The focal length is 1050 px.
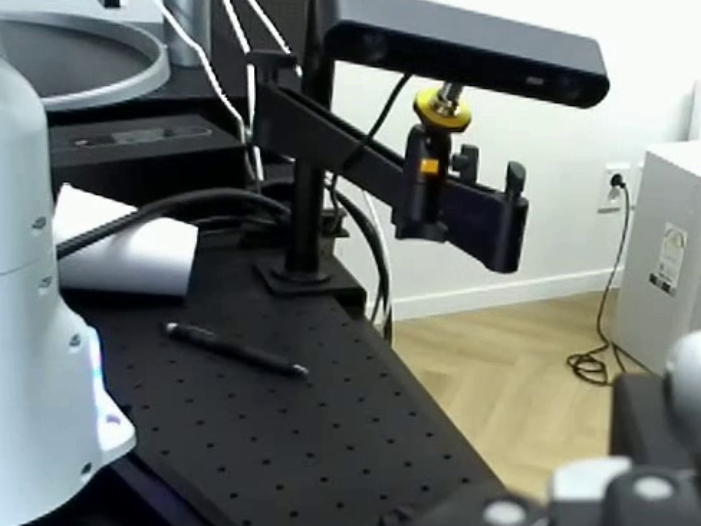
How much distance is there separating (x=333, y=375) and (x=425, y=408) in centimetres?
8.1

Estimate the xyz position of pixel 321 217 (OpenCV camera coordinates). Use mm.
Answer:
(-24, -40, 981)

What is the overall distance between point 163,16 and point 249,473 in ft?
2.939

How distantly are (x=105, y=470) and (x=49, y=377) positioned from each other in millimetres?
90

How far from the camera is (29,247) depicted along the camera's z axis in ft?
1.859

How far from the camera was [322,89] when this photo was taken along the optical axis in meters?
0.871

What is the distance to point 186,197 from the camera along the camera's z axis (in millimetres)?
939

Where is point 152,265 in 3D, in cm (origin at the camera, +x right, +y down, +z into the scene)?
(-15.8, 0.3, 90.1)

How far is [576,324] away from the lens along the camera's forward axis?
2.568 m

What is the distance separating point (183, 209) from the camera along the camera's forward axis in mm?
961

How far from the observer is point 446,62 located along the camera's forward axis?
58.8cm

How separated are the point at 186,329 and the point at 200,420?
120 mm

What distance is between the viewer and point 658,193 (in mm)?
2284

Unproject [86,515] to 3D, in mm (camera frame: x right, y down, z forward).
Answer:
(-154, 151, 650)

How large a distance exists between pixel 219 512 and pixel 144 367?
0.227 m

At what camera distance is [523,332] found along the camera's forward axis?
2.503 metres

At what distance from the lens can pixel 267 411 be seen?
769 mm
